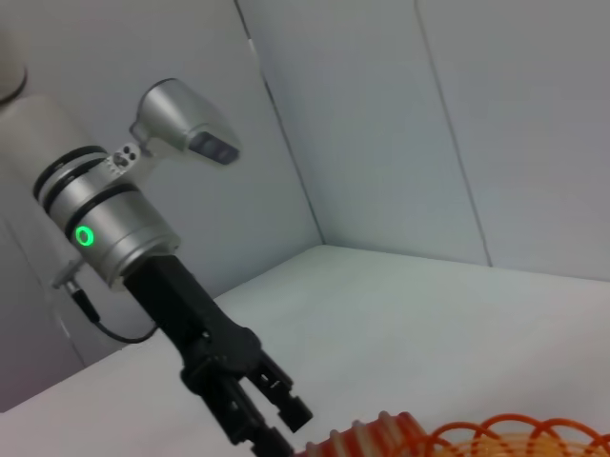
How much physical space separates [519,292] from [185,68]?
62.4 centimetres

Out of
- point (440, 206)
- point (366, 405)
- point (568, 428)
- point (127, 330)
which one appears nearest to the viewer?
point (568, 428)

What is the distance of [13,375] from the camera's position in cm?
105.1

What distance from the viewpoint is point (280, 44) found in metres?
0.875

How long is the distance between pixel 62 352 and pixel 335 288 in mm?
608

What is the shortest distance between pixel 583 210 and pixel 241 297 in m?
0.537

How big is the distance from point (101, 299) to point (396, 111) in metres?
0.541

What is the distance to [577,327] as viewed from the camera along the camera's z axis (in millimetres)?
481

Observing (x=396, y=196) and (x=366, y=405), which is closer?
(x=366, y=405)

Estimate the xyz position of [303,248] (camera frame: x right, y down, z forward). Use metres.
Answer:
(-0.014, 0.035, 1.042)

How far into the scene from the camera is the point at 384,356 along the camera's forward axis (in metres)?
0.553

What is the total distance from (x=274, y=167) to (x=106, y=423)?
0.511m

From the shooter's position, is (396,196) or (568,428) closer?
(568,428)

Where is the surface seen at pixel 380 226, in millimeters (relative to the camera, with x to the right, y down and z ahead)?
(101, -5, 842)

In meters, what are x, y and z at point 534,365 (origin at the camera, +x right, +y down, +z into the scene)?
(0.173, 0.105, 0.452)

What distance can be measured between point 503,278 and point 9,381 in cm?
89.1

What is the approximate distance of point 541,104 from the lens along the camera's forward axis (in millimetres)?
508

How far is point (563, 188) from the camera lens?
527 millimetres

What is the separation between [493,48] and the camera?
52.8cm

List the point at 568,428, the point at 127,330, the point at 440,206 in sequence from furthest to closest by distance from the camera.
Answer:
1. the point at 127,330
2. the point at 440,206
3. the point at 568,428

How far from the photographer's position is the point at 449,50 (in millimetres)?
577

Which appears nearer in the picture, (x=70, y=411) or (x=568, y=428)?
(x=568, y=428)

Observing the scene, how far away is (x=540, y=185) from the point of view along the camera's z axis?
0.547 meters
